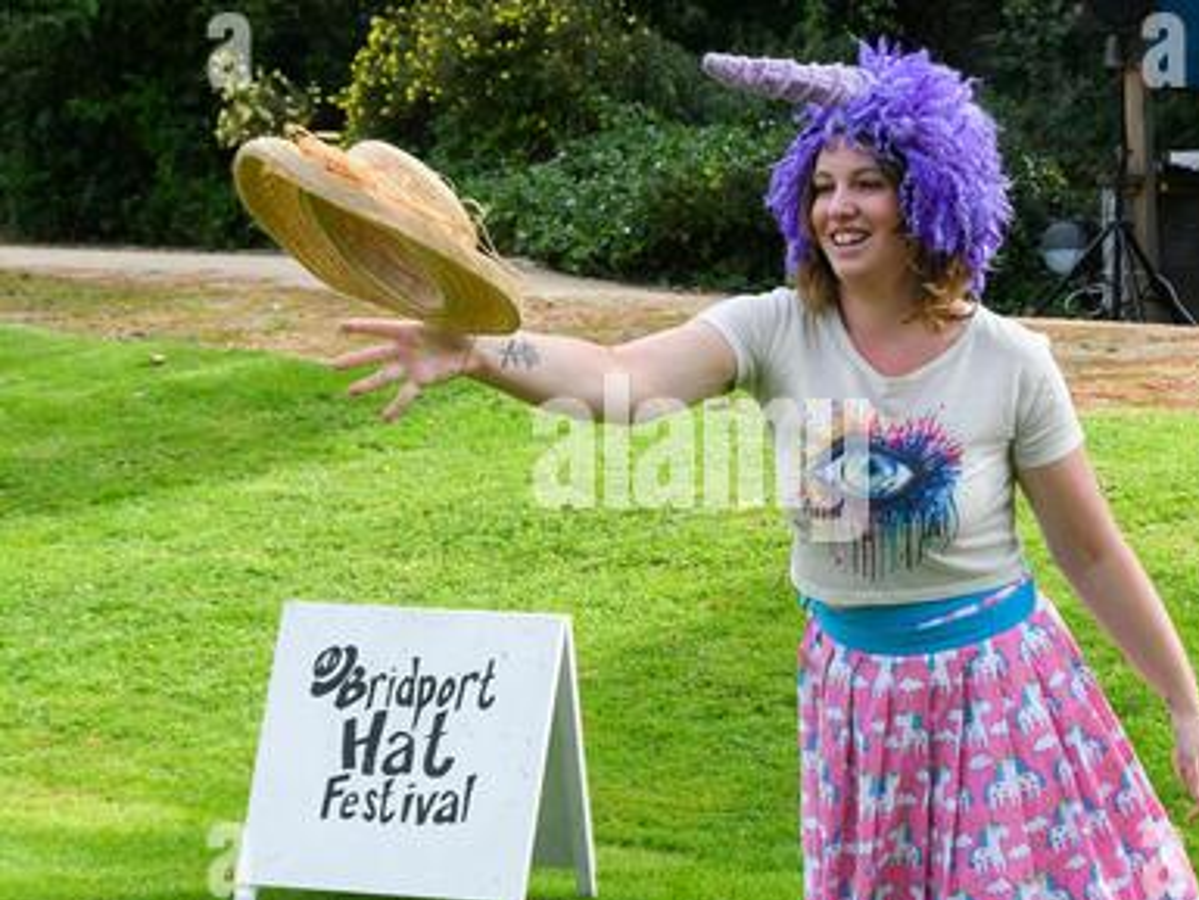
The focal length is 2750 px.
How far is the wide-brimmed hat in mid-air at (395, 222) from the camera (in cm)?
382.4
